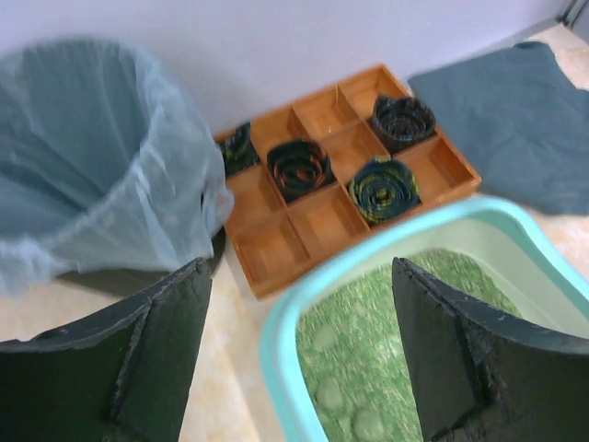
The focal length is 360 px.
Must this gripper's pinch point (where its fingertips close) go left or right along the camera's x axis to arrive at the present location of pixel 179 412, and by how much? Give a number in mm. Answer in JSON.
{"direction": "left", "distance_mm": 39}

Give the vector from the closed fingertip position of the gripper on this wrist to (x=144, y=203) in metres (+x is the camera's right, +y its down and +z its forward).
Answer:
(-0.121, -0.033, 0.127)

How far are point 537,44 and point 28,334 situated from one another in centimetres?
93.0

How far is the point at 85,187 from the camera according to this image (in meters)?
0.452

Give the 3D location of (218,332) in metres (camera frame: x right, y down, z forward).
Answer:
(-0.108, 0.149, 0.479)

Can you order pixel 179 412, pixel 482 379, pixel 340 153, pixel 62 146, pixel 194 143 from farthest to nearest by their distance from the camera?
pixel 340 153 → pixel 62 146 → pixel 194 143 → pixel 179 412 → pixel 482 379

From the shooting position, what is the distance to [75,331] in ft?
0.255

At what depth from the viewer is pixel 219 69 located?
48.2cm

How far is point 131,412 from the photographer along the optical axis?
81 mm

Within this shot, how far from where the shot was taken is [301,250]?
1.682 feet

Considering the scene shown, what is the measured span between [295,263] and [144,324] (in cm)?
42.0

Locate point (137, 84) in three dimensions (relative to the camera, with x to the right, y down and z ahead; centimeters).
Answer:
(-15.2, -12.9, 33.4)

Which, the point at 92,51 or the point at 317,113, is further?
the point at 317,113

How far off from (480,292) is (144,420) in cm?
45.7

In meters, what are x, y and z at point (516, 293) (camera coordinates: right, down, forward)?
(0.268, 0.088, 0.439)

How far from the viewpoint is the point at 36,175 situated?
40.2cm

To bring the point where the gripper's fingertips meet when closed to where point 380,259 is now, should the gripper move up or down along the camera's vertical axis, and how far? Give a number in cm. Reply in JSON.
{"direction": "down", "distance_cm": 2.8}

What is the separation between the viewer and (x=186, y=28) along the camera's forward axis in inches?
16.40

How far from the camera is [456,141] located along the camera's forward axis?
555 mm

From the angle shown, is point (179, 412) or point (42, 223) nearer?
point (179, 412)

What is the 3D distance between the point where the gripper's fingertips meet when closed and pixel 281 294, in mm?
357

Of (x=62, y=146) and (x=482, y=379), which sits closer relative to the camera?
(x=482, y=379)

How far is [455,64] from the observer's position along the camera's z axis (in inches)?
24.97

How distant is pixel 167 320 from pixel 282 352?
0.215 metres

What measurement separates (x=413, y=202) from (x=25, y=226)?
1.448 ft

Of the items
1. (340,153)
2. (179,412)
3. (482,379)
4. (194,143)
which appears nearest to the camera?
(482,379)

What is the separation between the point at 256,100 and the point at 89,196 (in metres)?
0.274
